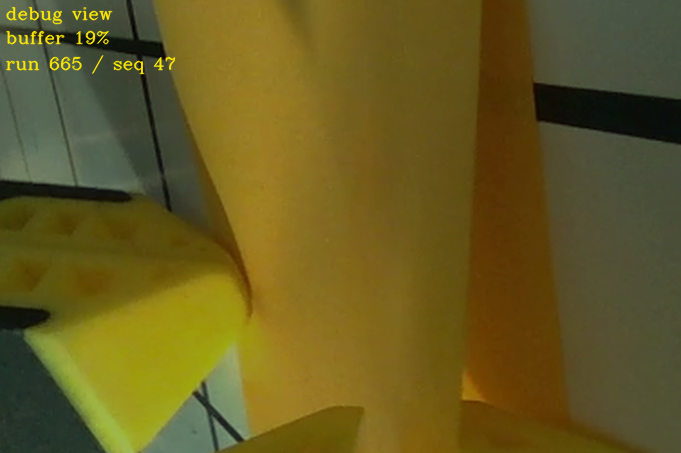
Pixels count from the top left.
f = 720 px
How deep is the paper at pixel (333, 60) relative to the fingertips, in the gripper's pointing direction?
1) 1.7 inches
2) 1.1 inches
2
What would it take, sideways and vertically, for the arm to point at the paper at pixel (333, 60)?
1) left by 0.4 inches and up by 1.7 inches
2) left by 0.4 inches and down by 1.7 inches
1
